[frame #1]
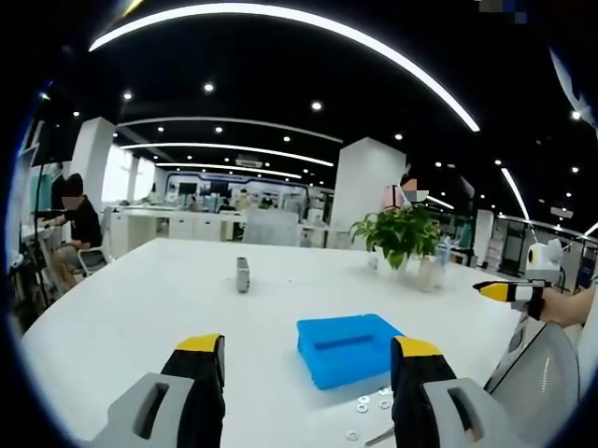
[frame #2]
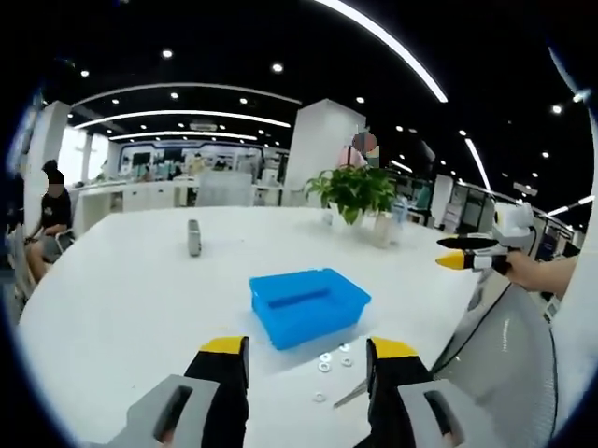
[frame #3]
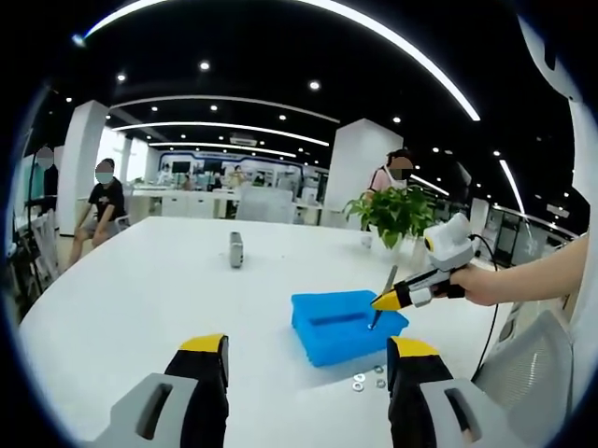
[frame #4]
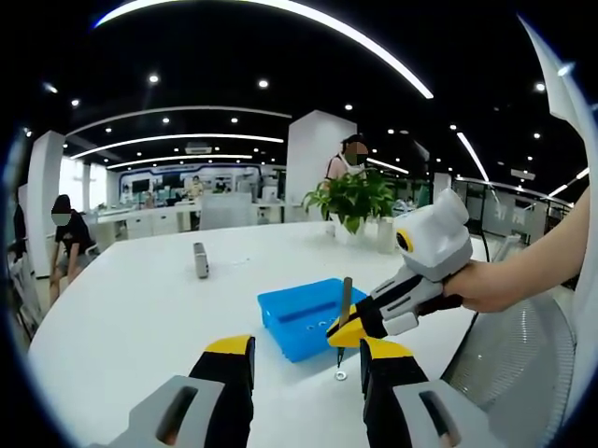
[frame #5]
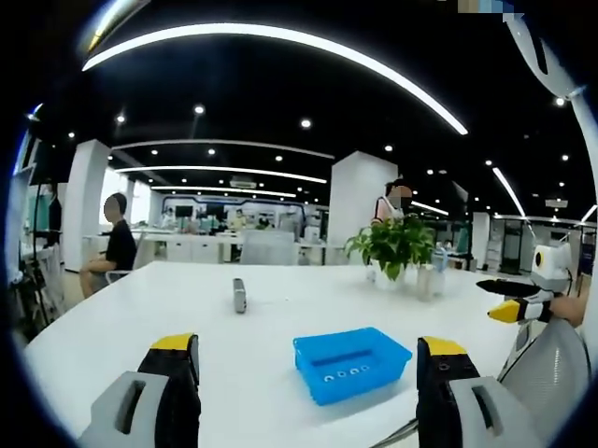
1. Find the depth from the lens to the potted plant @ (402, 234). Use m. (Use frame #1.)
around 0.66 metres
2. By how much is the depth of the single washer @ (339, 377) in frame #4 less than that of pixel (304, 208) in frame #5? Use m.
4.90 metres
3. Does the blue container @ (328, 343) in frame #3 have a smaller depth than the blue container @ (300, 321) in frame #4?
yes
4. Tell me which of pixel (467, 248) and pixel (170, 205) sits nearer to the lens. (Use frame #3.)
pixel (467, 248)
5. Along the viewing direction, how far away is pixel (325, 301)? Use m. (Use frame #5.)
around 0.64 metres
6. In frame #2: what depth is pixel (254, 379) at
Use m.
around 0.19 metres
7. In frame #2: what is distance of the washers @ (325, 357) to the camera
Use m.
around 0.24 metres
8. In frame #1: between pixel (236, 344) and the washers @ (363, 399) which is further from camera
pixel (236, 344)
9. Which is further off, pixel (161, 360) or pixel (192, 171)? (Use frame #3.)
pixel (192, 171)
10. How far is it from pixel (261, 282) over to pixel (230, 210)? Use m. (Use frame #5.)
around 4.64 metres
